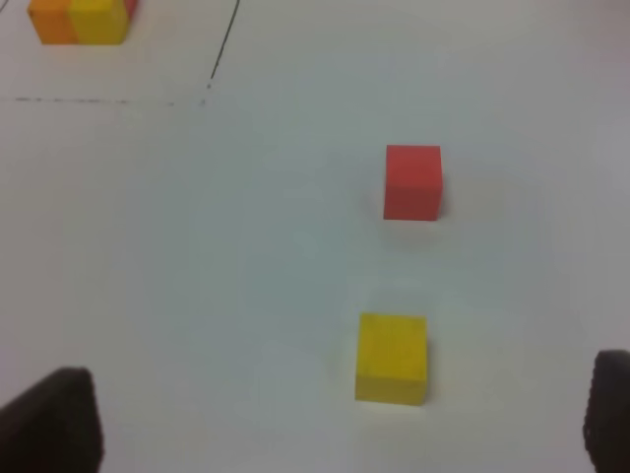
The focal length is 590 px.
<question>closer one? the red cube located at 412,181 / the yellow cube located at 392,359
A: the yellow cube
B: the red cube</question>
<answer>A</answer>
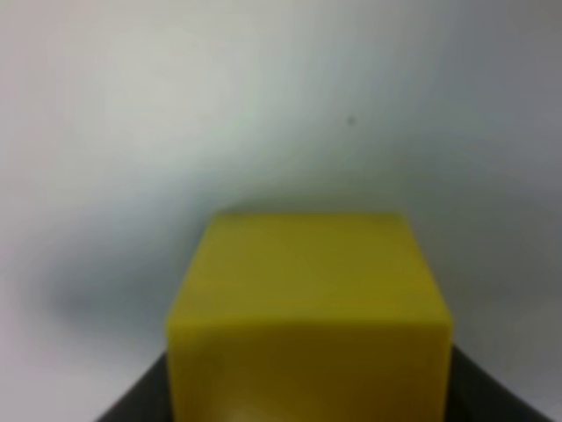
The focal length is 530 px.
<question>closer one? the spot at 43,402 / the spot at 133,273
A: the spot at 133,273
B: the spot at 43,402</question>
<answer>B</answer>
